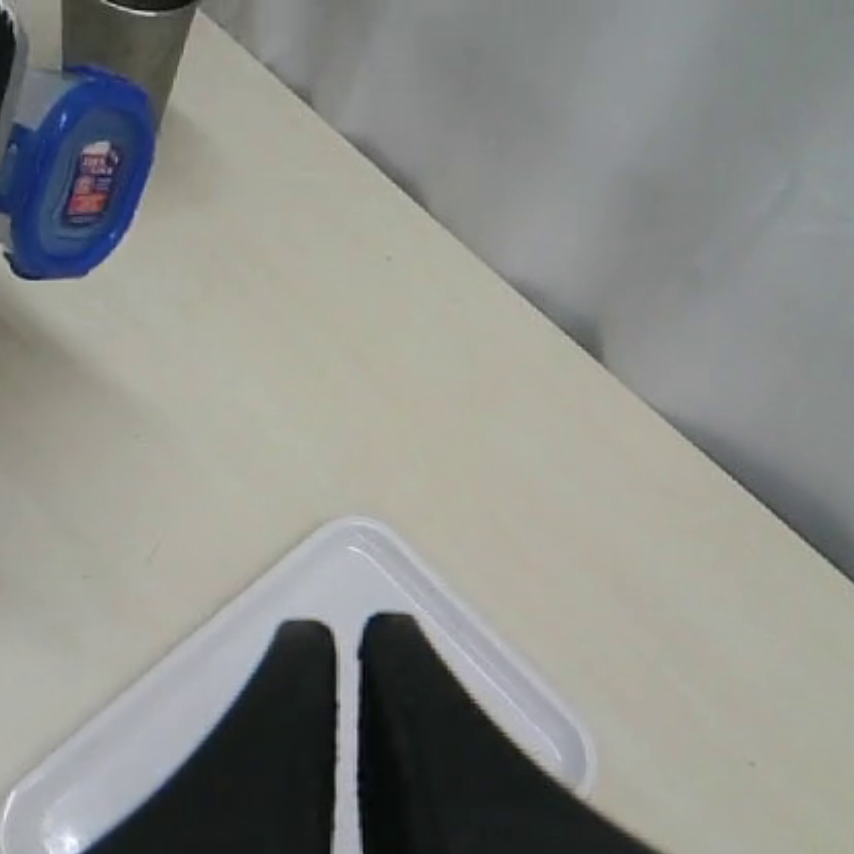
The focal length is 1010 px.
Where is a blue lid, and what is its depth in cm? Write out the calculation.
Location: (73, 180)
Edge pixels: (38, 280), (107, 72)
Size in the image = √((107 − 38)² + (280 − 72)²) = 219 px
Real size ≈ 8.7 cm
Depth = focal length × real size / size in the image = 1010 × 8.7 / 219 = 40.1 cm
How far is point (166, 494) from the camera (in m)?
0.574
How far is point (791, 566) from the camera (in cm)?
67.8
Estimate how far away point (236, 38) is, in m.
0.823
